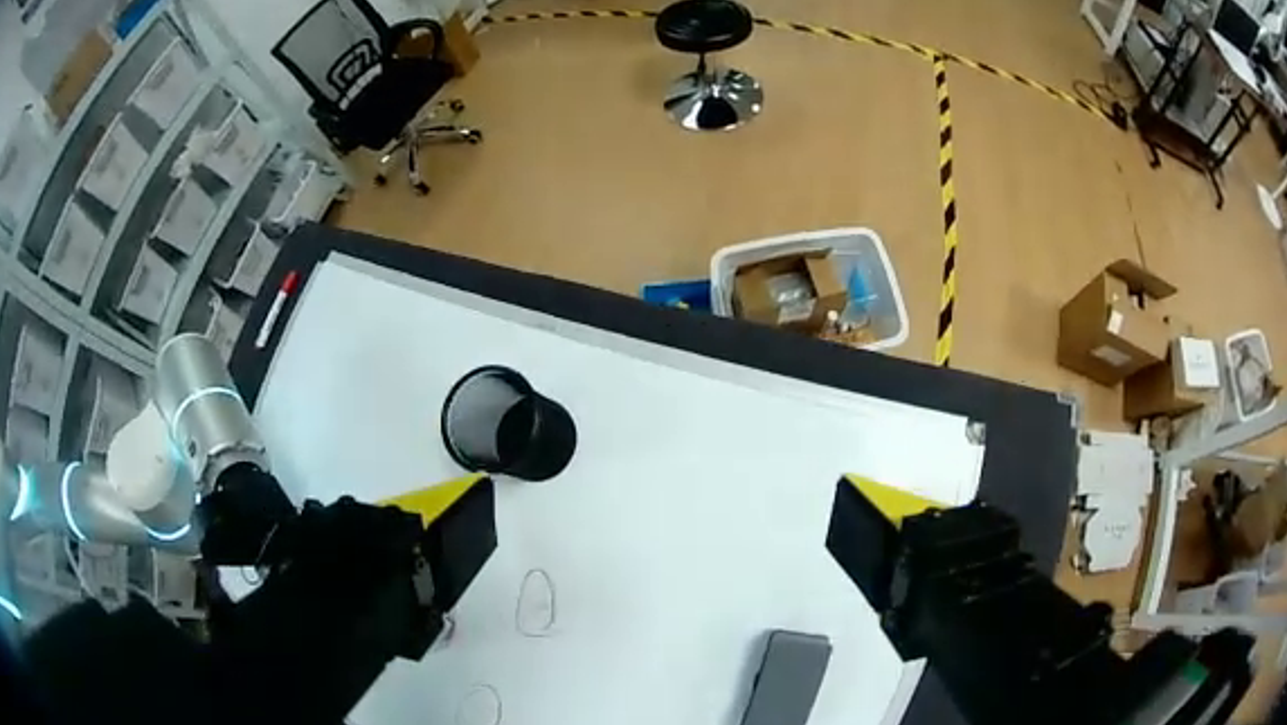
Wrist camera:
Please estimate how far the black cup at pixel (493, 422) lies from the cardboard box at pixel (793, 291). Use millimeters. 775 mm
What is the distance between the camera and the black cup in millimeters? 425 mm
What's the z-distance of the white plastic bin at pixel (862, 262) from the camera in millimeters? 1071 mm
